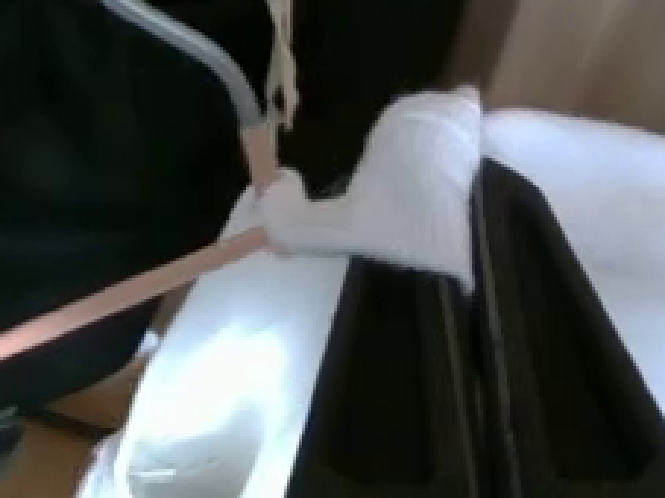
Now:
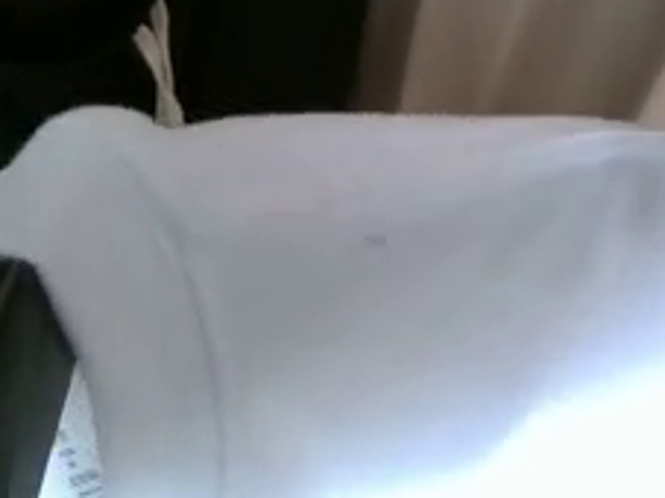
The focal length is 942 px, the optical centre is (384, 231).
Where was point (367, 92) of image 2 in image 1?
[460, 67]
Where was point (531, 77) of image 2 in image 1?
[624, 69]
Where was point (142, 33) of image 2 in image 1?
out of view
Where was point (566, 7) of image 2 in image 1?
out of view
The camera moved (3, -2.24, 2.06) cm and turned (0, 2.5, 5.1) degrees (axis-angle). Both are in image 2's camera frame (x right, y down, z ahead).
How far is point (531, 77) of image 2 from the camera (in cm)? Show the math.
Same point in image 1: (624, 69)
Lens distortion: small
Corrected for the turn = (624, 69) rotated by (0, -2.5, -5.1) degrees = (566, 52)
Shift in x = 566 - 531 = 35 px
Pixels from centre = 566 - 384 = 182 px
Depth = (focal length · move right - pixels from centre · move ahead) / shift = (942 · 3 - 182 · 2.06) / 35 = (2826 - 374.92) / 35 = 2451.08 / 35 = 70.0 cm
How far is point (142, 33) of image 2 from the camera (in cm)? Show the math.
Same point in image 1: out of view, so can't triangulate
Estimated depth ≈ 49.4 cm
